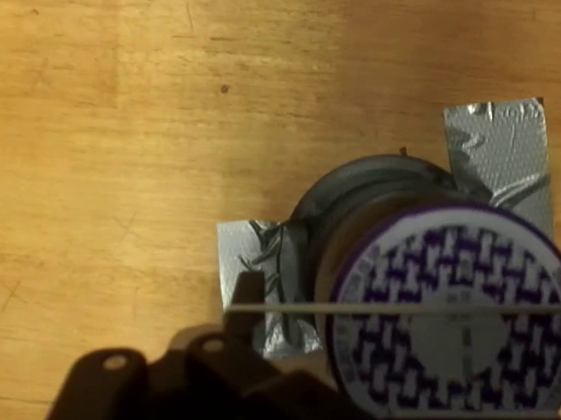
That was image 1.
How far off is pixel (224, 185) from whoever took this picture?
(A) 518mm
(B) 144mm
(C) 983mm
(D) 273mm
D
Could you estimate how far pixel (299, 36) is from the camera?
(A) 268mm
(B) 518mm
A
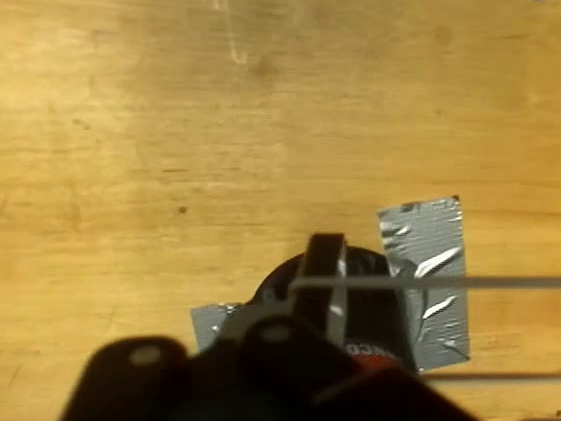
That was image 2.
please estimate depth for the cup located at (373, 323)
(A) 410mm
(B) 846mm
A
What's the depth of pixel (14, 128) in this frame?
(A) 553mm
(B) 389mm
B
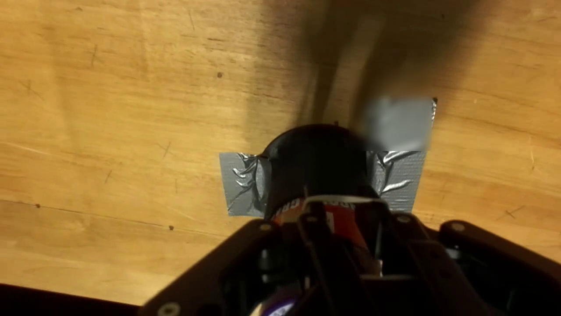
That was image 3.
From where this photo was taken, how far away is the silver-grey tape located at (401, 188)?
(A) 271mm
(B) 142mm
A
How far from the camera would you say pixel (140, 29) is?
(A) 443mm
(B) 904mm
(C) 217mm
C
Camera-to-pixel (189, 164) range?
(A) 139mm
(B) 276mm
B
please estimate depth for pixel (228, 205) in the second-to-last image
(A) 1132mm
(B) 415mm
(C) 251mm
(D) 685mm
B
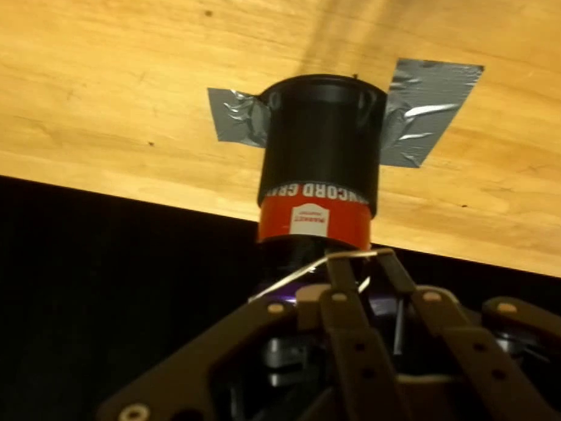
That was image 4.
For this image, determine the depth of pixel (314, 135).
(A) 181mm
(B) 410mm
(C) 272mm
C
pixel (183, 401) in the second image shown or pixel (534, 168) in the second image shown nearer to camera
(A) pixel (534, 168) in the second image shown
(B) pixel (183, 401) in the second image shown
B
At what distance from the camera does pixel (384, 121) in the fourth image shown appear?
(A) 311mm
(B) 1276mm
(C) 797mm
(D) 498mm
A
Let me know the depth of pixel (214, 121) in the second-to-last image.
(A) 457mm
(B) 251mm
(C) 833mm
B
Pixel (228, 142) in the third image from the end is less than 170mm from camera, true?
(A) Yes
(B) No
B
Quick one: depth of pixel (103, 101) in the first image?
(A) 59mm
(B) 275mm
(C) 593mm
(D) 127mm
B
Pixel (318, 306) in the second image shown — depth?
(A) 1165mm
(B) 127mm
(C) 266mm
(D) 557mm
B
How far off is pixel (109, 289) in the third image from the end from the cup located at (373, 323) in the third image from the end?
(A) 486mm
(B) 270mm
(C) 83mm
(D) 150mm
D
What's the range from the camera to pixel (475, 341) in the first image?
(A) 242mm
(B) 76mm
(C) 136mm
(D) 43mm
C
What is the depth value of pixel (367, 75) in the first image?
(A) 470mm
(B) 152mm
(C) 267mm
C
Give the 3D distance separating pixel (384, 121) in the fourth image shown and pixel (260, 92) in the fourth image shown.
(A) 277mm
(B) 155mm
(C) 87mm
C
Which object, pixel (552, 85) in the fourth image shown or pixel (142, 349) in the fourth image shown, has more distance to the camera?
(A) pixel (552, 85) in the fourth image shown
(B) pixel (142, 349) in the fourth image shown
B
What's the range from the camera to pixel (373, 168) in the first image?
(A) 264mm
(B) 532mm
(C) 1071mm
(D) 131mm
A
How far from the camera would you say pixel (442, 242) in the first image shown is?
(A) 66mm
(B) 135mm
B
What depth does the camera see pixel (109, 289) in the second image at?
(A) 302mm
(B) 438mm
B
